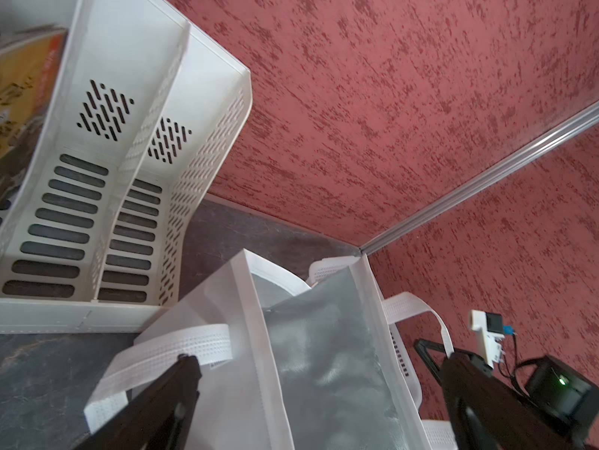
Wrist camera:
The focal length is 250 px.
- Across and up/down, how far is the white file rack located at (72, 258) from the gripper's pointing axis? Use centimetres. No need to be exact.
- 32 cm to the left, then 10 cm down.
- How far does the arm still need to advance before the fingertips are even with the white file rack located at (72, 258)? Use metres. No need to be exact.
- Roughly 0.21 m.
